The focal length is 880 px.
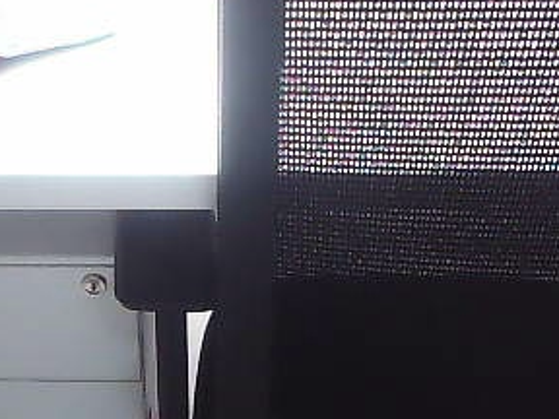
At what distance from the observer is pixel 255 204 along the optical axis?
1.645 ft

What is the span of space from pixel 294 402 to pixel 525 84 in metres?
0.25

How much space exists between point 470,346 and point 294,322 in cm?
11.1

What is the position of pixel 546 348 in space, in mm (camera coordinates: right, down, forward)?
(164, 86, 563)

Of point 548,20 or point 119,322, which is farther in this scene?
point 119,322

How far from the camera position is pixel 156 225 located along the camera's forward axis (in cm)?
66.9

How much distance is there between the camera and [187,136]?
1.939ft

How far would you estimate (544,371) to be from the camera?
0.57 metres

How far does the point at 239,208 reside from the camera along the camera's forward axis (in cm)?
50.2

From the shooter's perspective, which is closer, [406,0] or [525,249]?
[406,0]

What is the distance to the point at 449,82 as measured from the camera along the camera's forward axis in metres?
0.46

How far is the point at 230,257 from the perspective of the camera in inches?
20.31

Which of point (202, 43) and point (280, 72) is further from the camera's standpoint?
point (202, 43)

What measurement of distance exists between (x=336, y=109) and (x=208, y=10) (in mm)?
419

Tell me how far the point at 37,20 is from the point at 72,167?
23.3 cm

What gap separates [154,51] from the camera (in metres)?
0.75

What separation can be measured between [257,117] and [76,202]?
0.15 metres

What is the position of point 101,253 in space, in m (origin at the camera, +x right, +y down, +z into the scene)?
(-0.158, 0.039, 0.771)

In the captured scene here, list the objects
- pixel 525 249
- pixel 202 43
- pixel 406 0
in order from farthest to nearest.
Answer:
pixel 202 43, pixel 525 249, pixel 406 0

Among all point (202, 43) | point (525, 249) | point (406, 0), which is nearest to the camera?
point (406, 0)

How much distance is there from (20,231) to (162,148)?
0.918ft

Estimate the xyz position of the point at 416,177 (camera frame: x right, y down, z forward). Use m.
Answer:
(0.075, -0.018, 0.496)

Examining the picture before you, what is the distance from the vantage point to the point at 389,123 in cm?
47.7
